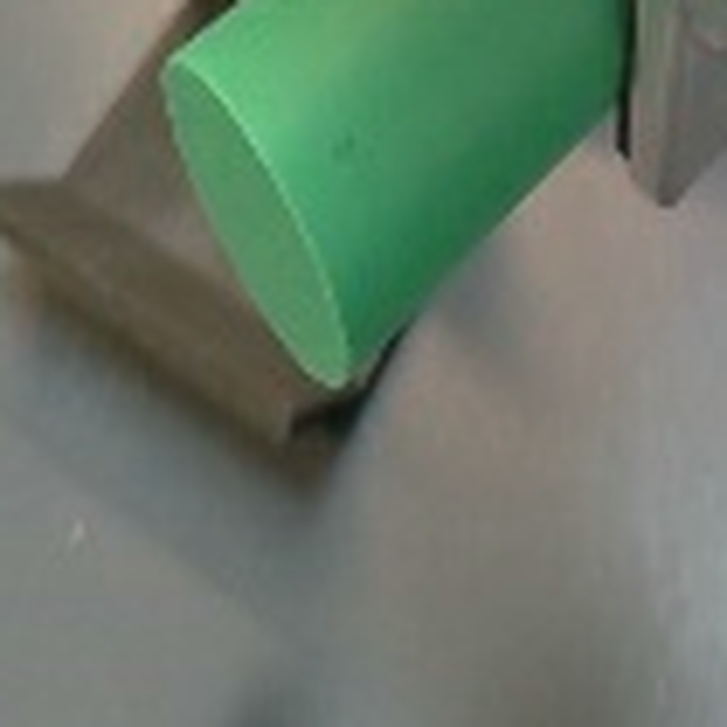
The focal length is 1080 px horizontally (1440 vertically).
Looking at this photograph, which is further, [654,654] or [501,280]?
[501,280]

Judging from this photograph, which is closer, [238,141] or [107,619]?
[238,141]

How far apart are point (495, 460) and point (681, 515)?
0.054m

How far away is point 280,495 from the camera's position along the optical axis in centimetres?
31.7

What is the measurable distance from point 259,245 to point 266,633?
197 mm

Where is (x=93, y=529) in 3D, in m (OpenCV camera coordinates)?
(-0.074, 0.034, 0.322)

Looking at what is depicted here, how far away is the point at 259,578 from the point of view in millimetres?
308

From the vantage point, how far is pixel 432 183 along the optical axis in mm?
110

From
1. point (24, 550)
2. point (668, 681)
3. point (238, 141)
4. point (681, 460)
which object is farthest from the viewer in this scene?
point (24, 550)

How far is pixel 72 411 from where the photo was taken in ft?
1.109

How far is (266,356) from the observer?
0.311 metres

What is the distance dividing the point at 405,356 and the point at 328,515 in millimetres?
42

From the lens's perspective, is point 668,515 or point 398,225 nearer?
point 398,225

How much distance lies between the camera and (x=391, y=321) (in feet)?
0.379

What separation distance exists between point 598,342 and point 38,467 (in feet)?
0.543

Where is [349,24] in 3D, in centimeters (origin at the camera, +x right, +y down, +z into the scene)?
(-0.1, -2.6, 10.8)

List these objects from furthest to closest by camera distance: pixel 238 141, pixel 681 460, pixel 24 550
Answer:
1. pixel 24 550
2. pixel 681 460
3. pixel 238 141

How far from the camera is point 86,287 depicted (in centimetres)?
30.9

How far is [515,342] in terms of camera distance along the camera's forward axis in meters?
0.321

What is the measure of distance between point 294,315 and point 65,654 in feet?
0.701

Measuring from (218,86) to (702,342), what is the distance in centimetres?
23.4

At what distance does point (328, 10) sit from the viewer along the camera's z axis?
10.9 centimetres

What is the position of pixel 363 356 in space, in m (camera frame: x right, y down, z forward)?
(0.000, -0.001, 0.115)
